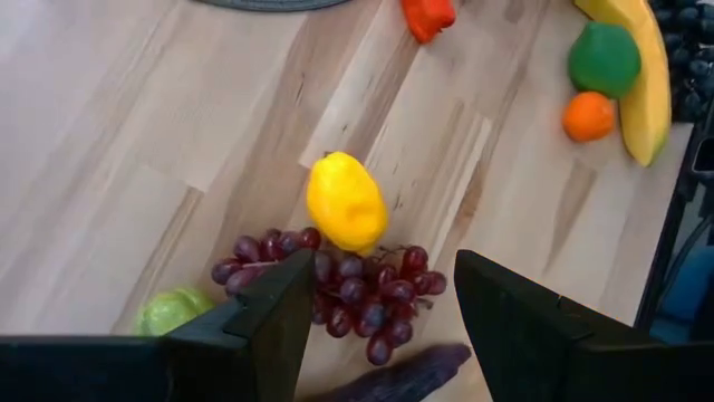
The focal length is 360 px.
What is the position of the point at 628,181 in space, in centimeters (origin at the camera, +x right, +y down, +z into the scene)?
(27.0, -2.3, 35.8)

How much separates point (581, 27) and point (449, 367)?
338mm

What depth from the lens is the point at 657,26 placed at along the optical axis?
32.3 cm

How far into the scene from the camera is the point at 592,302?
339 mm

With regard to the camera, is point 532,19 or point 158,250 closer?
point 158,250

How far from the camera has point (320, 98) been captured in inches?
10.42

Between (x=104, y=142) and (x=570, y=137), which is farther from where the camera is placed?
(x=570, y=137)

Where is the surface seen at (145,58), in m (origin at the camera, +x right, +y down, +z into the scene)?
(-0.137, -0.093, 0.229)

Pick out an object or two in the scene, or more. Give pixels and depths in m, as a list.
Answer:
- lemon [347, 201]: 0.223 m

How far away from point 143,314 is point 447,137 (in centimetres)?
24.9

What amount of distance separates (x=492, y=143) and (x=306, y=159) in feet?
0.533

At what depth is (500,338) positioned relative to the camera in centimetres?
7.9

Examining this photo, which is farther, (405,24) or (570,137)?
(570,137)

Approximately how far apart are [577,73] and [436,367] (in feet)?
0.933

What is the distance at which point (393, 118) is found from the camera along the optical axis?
282 mm

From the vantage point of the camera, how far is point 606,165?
35.0cm

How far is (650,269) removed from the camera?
362 mm

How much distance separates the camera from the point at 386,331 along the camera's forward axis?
0.231 meters
